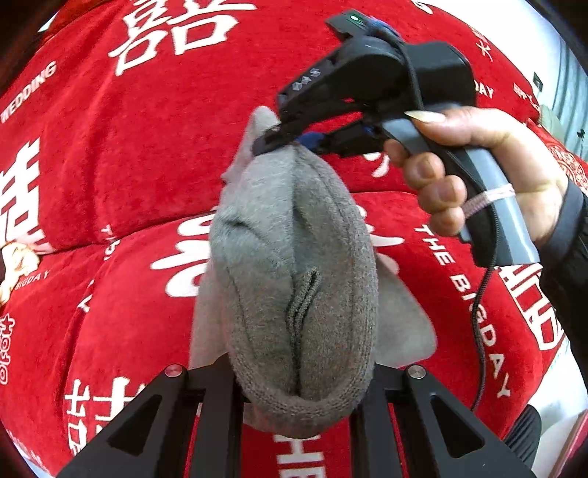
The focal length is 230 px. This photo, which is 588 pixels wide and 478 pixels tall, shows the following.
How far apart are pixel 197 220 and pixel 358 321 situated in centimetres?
38.0

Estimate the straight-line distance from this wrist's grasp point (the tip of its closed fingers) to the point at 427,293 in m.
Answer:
0.221

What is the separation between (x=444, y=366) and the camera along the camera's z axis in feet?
0.625

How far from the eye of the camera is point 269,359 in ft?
0.243

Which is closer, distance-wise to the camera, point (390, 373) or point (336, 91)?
point (390, 373)

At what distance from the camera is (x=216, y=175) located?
32.8 centimetres

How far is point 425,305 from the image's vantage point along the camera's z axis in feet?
0.817

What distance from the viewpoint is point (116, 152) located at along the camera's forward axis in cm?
25.5

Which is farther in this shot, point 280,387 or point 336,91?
point 336,91

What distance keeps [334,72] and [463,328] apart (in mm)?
304

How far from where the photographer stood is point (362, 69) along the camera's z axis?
8.4 cm

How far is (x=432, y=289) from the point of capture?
0.874 ft

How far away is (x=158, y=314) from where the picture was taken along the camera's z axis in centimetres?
23.8

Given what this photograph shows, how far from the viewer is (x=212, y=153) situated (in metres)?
0.301

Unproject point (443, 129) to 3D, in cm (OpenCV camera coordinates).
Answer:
(7.4, -6.1, 8.4)

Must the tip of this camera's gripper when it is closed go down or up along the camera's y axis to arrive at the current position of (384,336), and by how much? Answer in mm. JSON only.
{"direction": "down", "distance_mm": 47}

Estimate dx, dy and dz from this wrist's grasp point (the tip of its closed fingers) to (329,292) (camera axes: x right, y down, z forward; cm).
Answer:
(1.3, -1.9, -4.5)

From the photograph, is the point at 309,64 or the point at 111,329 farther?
the point at 309,64

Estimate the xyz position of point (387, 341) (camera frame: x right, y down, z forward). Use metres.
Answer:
(0.087, 0.086, 0.192)

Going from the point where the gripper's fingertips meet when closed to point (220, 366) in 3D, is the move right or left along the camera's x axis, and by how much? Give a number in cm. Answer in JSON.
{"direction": "left", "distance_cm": 2.8}

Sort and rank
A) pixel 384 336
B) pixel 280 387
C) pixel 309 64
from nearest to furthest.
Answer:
pixel 280 387 < pixel 384 336 < pixel 309 64

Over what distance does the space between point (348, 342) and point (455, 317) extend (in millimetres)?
256

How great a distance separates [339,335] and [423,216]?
16.35 inches

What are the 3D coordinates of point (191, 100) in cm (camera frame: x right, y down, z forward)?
(-15.2, -21.8, 25.0)

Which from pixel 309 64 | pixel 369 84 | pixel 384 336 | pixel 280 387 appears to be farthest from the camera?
pixel 309 64

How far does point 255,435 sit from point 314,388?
0.479 feet

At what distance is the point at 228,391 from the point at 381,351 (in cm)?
16.5
